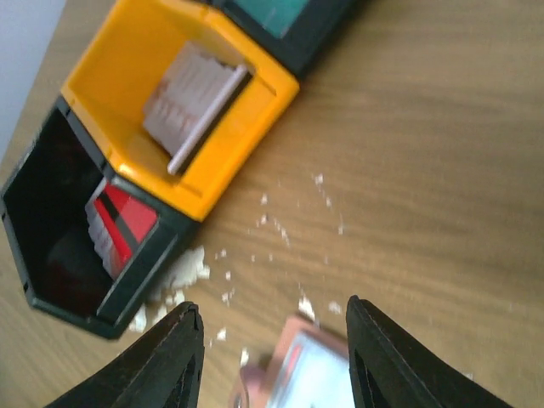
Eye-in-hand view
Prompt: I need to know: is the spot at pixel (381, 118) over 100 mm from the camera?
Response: yep

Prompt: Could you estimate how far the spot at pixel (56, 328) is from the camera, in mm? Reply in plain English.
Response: Roughly 349 mm from the viewpoint.

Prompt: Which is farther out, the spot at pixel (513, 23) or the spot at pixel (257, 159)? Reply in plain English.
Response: The more distant is the spot at pixel (257, 159).

